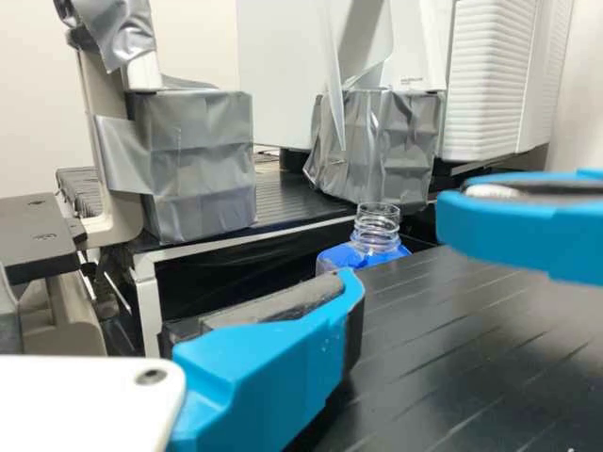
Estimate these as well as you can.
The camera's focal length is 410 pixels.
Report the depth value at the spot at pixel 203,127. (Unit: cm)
30.4 cm
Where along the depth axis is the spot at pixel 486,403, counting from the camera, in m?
0.150 m
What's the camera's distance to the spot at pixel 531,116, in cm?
54.2 cm
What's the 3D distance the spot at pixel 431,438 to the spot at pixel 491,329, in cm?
8.4 cm
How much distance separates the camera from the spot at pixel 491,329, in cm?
20.0 cm
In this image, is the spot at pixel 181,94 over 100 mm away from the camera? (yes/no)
Yes
